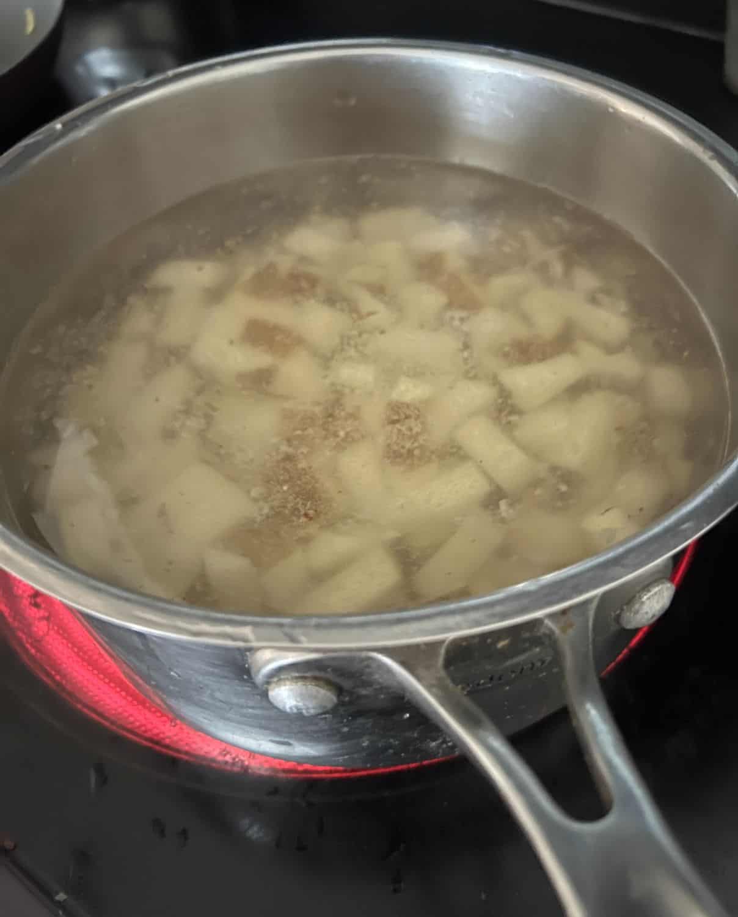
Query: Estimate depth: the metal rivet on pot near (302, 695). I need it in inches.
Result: Its depth is about 11.3 inches.
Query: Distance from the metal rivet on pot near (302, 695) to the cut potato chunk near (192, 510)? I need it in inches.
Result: ~3.9 inches
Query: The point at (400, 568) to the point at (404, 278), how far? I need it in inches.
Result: Around 4.9 inches, point to point.
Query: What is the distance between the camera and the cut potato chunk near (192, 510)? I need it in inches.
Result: About 14.6 inches.
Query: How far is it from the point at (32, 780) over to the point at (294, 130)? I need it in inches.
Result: It's about 9.3 inches.
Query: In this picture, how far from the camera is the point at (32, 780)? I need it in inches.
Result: That's 14.0 inches.
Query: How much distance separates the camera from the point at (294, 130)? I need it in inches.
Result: Maybe 18.2 inches.
